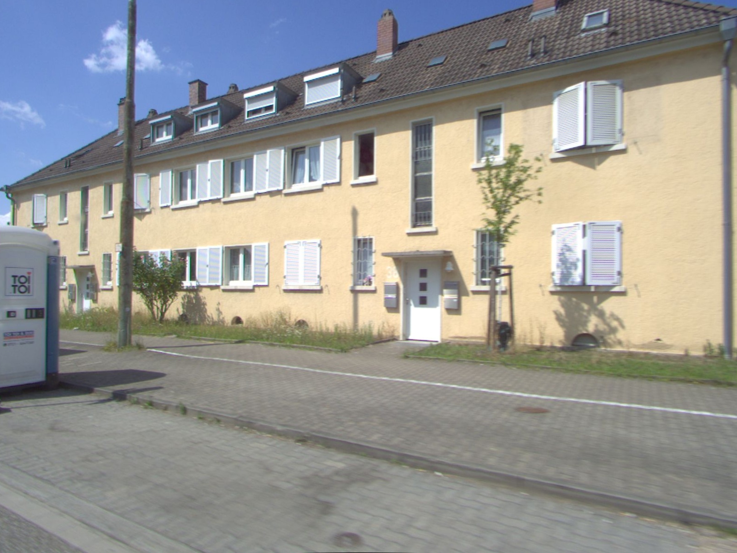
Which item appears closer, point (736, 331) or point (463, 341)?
point (736, 331)

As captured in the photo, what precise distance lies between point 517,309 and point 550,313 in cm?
71

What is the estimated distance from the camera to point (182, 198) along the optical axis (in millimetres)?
17339

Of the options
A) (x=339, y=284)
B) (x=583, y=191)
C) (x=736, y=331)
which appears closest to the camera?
(x=736, y=331)

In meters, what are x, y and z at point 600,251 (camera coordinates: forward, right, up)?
(9.80, 4.95, 0.51)

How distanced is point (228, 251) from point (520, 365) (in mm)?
10925

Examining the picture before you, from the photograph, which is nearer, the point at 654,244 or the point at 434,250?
the point at 654,244

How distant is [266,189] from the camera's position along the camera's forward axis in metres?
14.6

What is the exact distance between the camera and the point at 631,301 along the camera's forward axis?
9631 mm

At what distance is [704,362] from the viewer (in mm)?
8359

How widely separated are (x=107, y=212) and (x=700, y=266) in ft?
67.2

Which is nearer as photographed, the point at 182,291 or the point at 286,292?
the point at 286,292

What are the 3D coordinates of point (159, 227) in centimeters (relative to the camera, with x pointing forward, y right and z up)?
(1720, -805, 181)

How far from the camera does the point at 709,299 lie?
9.00 meters

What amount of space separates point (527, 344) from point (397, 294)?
3484mm

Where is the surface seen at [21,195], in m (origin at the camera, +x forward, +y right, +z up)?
(22.67, -17.69, 3.99)

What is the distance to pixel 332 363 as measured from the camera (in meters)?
8.51

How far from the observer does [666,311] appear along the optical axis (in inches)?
367

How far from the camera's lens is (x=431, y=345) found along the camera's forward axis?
10313 millimetres

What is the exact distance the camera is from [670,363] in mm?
8516

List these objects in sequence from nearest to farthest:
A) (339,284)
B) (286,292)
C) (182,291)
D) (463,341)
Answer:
(463,341), (339,284), (286,292), (182,291)

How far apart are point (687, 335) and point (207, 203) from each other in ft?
47.1

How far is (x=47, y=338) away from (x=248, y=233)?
343 inches
